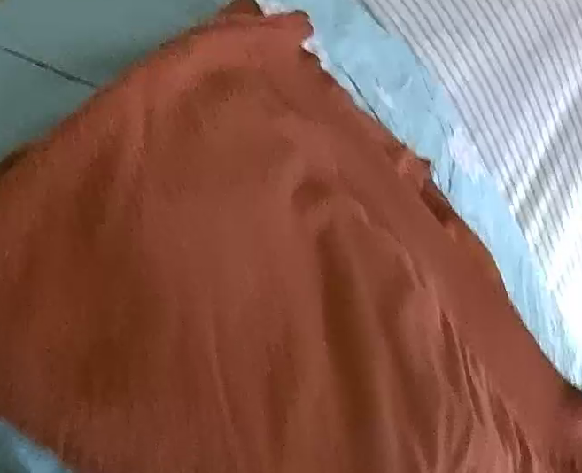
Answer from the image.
* **pixel (221, 243) vs pixel (453, 416) nearer:** pixel (221, 243)
* **the orange knit garment at (241, 302) distance from pixel (198, 425) (millimeters):** 45
* **far object the orange knit garment at (241, 302) vs pixel (384, 189):** pixel (384, 189)
* **greater camera distance (pixel (289, 187), pixel (171, 322)):** pixel (289, 187)
